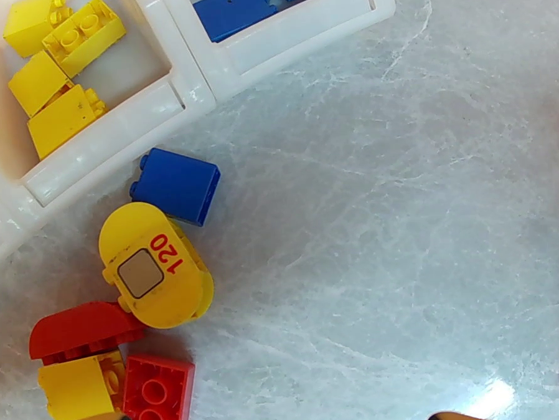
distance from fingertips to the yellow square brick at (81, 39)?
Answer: Approximately 23.8 cm
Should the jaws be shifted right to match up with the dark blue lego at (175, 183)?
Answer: No
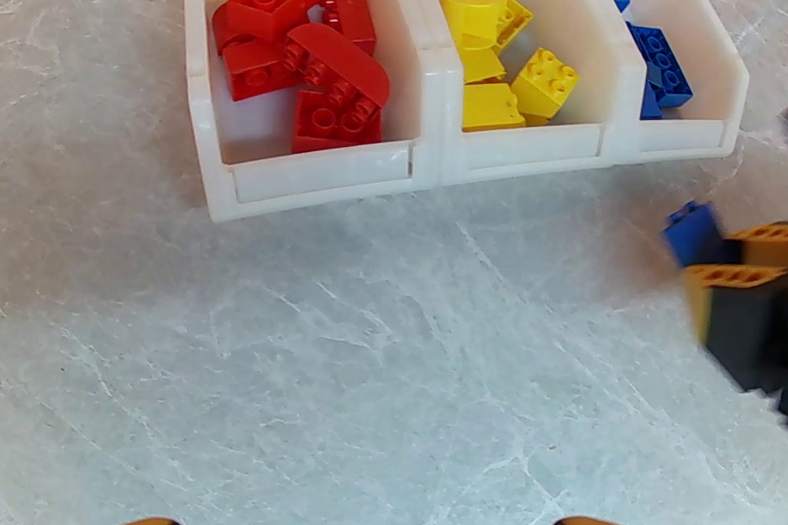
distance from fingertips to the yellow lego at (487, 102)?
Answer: Approximately 27.1 cm
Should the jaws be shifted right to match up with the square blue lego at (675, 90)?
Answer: Yes
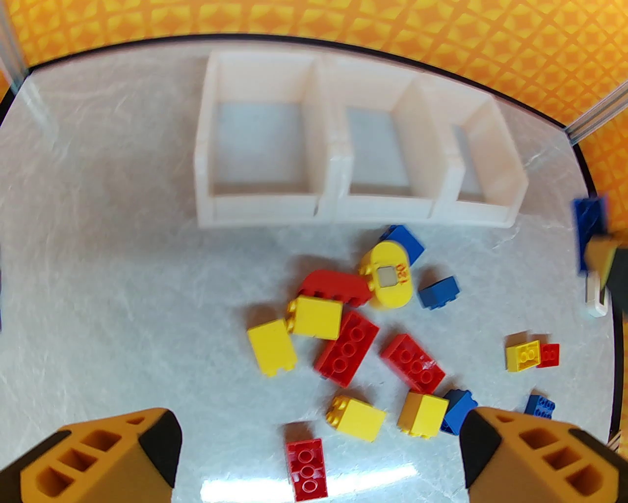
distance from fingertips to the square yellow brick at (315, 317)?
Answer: Approximately 18.4 cm
